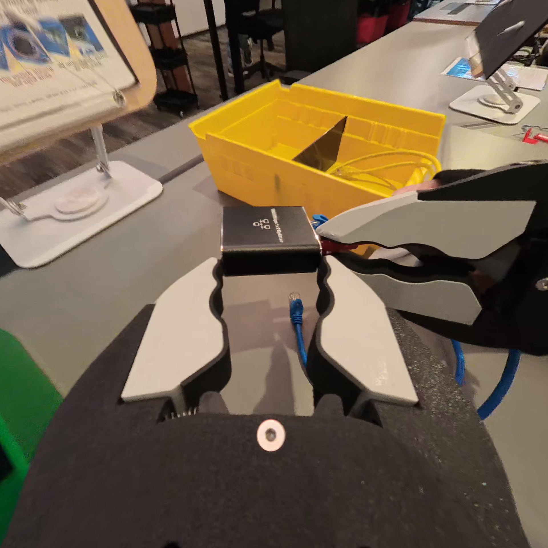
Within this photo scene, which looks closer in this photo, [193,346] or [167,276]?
[193,346]

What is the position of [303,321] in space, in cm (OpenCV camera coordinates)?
(3.2, 5.2, 25.5)

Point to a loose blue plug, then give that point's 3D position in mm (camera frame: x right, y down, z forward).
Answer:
[296,306], at (25, 37, 255)

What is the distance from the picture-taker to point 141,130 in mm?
2082

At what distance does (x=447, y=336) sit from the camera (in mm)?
131

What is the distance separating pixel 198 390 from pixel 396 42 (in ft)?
5.04

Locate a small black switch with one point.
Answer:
(268, 237)

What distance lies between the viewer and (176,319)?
0.08 meters

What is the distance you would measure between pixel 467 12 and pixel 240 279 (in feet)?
6.81

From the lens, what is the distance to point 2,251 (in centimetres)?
32.1

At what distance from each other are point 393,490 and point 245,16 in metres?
3.24

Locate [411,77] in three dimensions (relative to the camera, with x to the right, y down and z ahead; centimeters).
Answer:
(46.5, -66.4, 77.6)

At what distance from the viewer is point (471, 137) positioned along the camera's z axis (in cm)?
48.0

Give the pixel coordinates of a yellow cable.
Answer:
[385,166]

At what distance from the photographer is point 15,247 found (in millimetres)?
319

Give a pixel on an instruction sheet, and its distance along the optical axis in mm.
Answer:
(50, 68), 235 mm

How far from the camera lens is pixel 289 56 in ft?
3.53

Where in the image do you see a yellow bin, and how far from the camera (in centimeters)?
(296, 142), 45.1 centimeters

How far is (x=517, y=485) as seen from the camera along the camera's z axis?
176 millimetres

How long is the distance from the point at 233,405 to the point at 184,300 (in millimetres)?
160

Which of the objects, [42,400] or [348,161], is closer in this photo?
[42,400]

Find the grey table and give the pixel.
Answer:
(104, 284)
